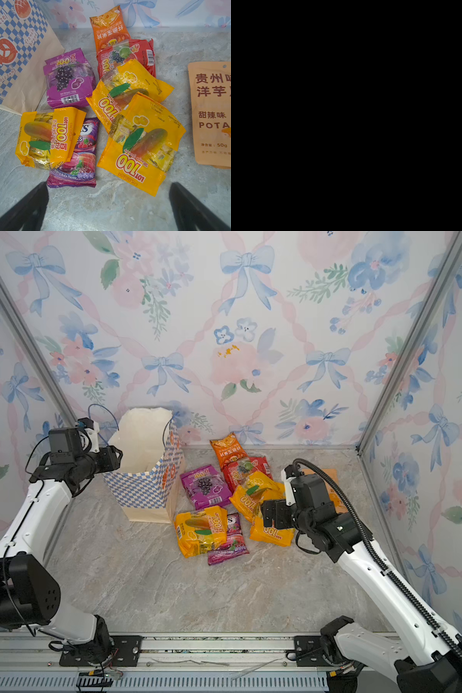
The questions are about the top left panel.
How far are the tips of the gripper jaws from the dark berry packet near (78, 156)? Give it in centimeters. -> 24.3 cm
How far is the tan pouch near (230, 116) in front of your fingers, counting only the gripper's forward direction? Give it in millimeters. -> 192 mm
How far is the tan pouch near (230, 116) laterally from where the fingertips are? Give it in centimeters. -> right by 25.9 cm
